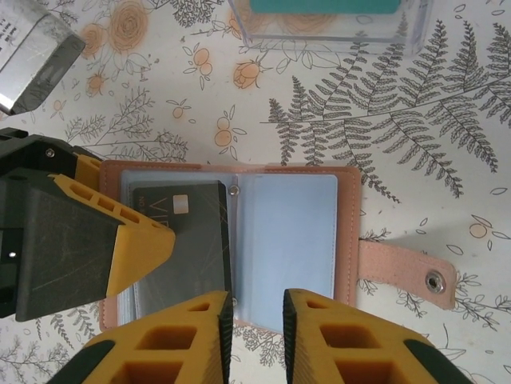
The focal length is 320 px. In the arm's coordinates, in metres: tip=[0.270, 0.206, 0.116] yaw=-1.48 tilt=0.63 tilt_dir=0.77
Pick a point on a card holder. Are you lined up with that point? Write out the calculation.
Card holder: at (289, 232)
Where the gripper would land, going straight down: (327, 253)
Offset right in the picture ≈ -0.022 m
Offset up in the picture ≈ 0.011 m
Picture right, in the arm's axes = (cos(yaw), sin(yaw)) = (cos(-1.48), sin(-1.48)) = (0.091, -0.996)
Picture up, in the arm's axes = (-sin(yaw), cos(yaw)) = (0.996, 0.091)
Move = offset right × picture right + offset up × picture up = -0.022 × (0.091, -0.996) + 0.011 × (0.996, 0.091) = (0.009, 0.023) m
Target = tip + move = (0.270, 0.206) + (0.009, 0.023) = (0.279, 0.229) m
Length of the move = √(0.009² + 0.023²) = 0.025 m
Lined up (within 0.02 m)? 0.025 ≥ 0.02, so no
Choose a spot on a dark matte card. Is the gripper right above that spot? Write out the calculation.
Dark matte card: at (200, 240)
Where the gripper would land, going straight down: (327, 253)
Offset right in the picture ≈ -0.072 m
Offset up in the picture ≈ 0.007 m
Picture right, in the arm's axes = (cos(yaw), sin(yaw)) = (cos(-1.48), sin(-1.48)) = (0.091, -0.996)
Picture up, in the arm's axes = (-sin(yaw), cos(yaw)) = (0.996, 0.091)
Move = offset right × picture right + offset up × picture up = -0.072 × (0.091, -0.996) + 0.007 × (0.996, 0.091) = (0.000, 0.072) m
Target = tip + move = (0.270, 0.206) + (0.000, 0.072) = (0.270, 0.278) m
Length of the move = √(0.000² + 0.072²) = 0.072 m
Lined up (within 0.02 m)? 0.072 ≥ 0.02, so no
